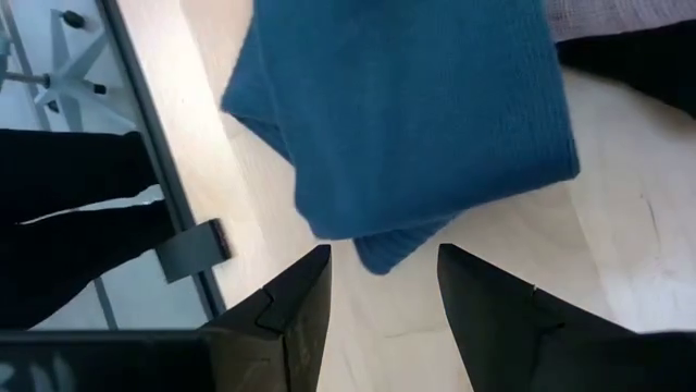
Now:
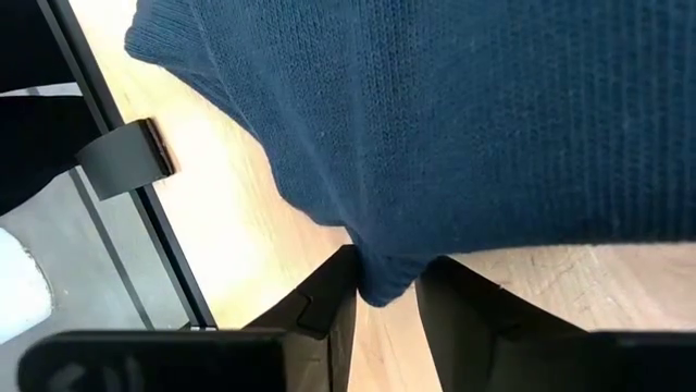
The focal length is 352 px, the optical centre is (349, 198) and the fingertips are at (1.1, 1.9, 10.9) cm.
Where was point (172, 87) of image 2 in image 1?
[236, 191]
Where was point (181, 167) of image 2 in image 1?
[236, 252]
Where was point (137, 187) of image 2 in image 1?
[199, 271]
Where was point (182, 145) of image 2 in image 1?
[238, 236]
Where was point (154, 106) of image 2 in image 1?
[221, 208]
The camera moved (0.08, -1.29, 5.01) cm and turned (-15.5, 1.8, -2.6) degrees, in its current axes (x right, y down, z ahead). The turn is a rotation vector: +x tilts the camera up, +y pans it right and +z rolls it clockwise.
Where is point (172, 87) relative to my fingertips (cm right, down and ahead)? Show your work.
Same point in image 1: (236, 191)
Lens distortion: small
Corrected for the turn = (236, 191) rotated by (15.5, -1.8, 2.6) degrees = (221, 86)
Shift in x = 221 - 172 = 49 px
Pixels from centre = 221 - 349 = -128 px
Depth = (focal length * move right - pixels from centre * move ahead) / shift = (352 * 0.08 - (-128) * 5.01) / 49 = (28.16 - (-641.28)) / 49 = 669.44 / 49 = 13.7 cm
Right of the camera = (x - centre x) * depth / focal length = (172 - 349) * 13.7 / 352 = -6.9 cm
Down from the camera = (y - centre y) * depth / focal length = (87 - 198) * 13.7 / 352 = -4.3 cm
From the fingertips = (right, down, depth) - fingertips = (-6.9, -4.3, 13.7) - (1.1, 1.9, 10.9) = (-8.0, -6.2, 2.8) cm
Would the fingertips close on that exact spot? no
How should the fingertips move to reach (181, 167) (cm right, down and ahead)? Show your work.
Same point in image 1: (236, 252)
Lens distortion: small
Corrected for the turn = (236, 252) rotated by (15.5, -1.8, 2.6) degrees = (224, 151)
Shift in x = 224 - 181 = 43 px
Pixels from centre = 224 - 349 = -125 px
Depth = (focal length * move right - pixels from centre * move ahead) / shift = (352 * 0.08 - (-125) * 5.01) / 43 = (28.16 - (-626.25)) / 43 = 654.41 / 43 = 15.2 cm
Right of the camera = (x - centre x) * depth / focal length = (181 - 349) * 15.2 / 352 = -7.3 cm
Down from the camera = (y - centre y) * depth / focal length = (167 - 198) * 15.2 / 352 = -1.3 cm
From the fingertips = (right, down, depth) - fingertips = (-7.3, -1.3, 15.2) - (1.1, 1.9, 10.9) = (-8.4, -3.2, 4.3) cm
Would the fingertips close on that exact spot? no
